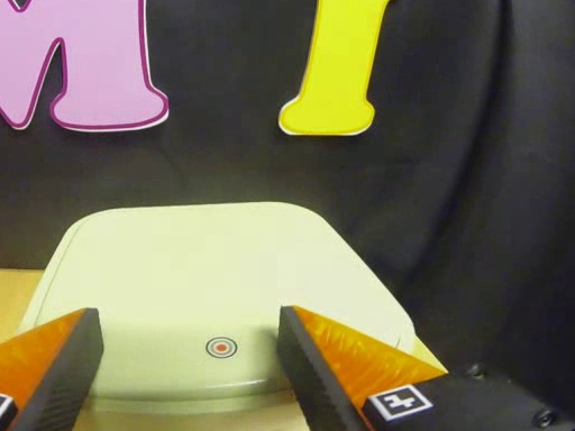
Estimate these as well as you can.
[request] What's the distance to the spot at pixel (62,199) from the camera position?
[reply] 42.4 centimeters.
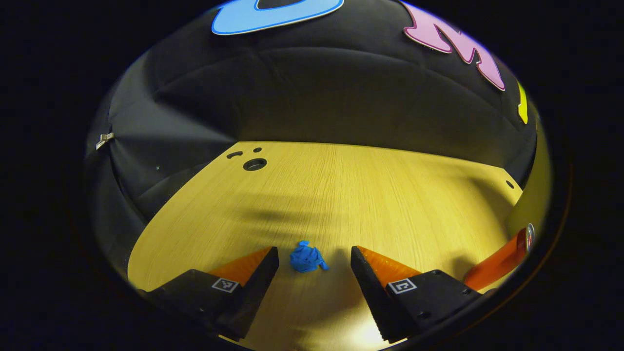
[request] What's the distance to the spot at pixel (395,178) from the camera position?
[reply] 26.8 centimeters.
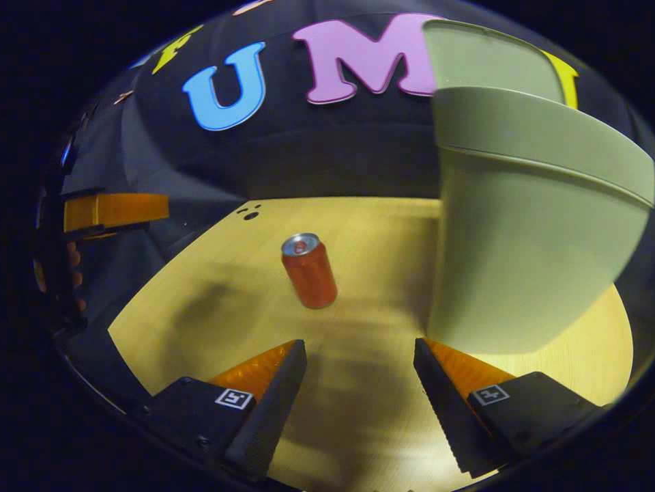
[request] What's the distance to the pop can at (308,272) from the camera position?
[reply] 28.5 centimeters.
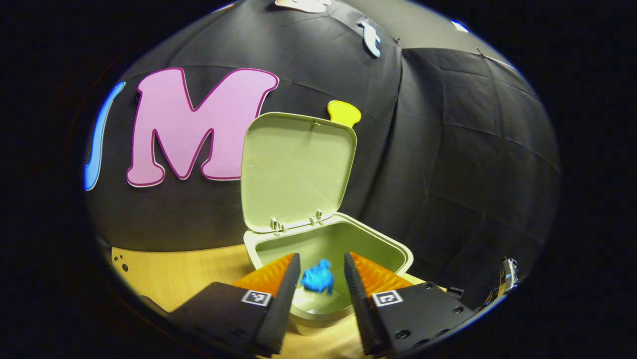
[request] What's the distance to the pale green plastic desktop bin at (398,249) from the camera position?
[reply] 22.3 centimeters.
